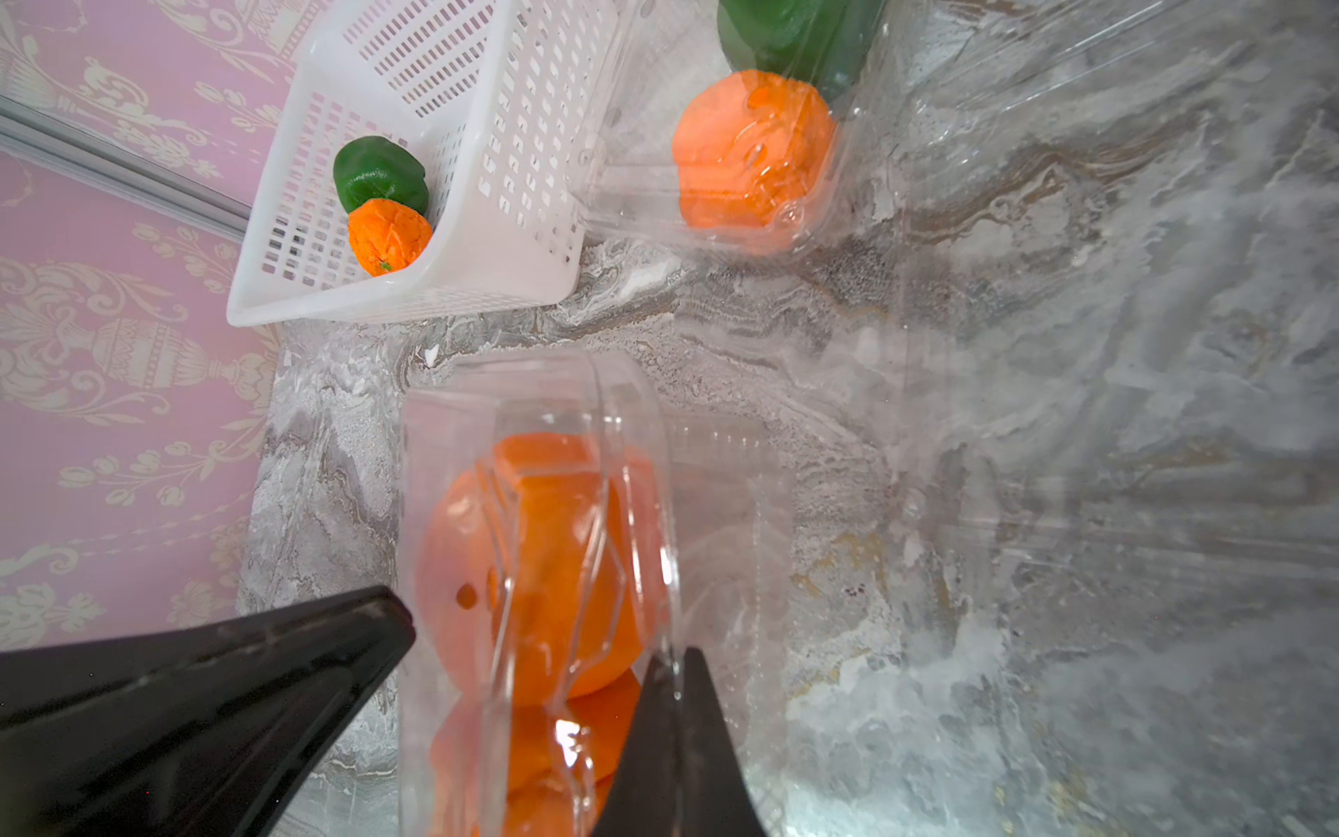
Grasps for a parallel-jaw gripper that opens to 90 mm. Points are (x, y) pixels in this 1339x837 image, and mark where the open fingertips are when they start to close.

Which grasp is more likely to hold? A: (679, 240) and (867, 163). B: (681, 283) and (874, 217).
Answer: A

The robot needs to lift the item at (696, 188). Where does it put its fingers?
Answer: [[684, 254], [859, 96]]

